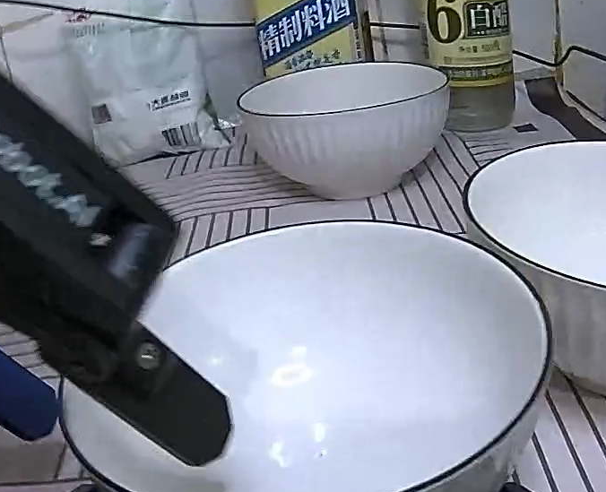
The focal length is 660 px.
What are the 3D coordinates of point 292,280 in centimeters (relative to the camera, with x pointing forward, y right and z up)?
(19.3, -0.3, -1.0)

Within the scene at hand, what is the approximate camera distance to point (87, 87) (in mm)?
478

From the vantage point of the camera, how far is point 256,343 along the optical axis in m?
0.191

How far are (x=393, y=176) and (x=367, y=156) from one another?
31 mm

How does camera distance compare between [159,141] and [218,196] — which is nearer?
[218,196]

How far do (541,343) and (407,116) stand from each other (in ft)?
0.712

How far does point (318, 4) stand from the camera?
1.399 feet

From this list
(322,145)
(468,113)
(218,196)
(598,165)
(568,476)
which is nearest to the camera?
(568,476)

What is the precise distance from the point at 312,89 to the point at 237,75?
0.419ft

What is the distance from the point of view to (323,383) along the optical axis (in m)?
0.186

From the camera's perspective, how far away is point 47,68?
0.513 m

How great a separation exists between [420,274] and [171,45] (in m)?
0.351

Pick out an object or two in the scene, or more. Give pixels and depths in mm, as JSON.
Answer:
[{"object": "white bag", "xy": [146, 63], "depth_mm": 465}]

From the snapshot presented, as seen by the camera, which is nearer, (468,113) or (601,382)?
(601,382)

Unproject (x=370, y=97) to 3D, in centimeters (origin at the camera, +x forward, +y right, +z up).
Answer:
(42.0, 4.3, 9.6)

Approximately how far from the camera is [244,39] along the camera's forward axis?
51.3 centimetres

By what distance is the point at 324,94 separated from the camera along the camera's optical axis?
16.66 inches

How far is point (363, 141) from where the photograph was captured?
333 millimetres
